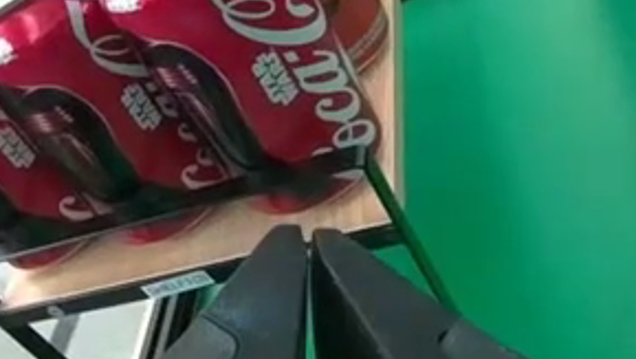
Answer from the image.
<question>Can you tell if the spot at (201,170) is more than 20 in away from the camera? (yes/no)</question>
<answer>No</answer>
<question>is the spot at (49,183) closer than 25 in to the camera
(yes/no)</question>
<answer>Yes</answer>
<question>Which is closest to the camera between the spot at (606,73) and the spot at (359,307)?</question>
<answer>The spot at (359,307)</answer>
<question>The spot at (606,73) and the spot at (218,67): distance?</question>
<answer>13.1 in</answer>
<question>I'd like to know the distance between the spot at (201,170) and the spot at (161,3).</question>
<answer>3.4 in</answer>
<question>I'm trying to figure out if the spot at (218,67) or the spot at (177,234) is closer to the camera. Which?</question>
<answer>The spot at (218,67)</answer>
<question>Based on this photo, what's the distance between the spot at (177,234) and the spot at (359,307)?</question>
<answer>8.8 in</answer>
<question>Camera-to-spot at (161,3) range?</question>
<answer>8.3 in</answer>
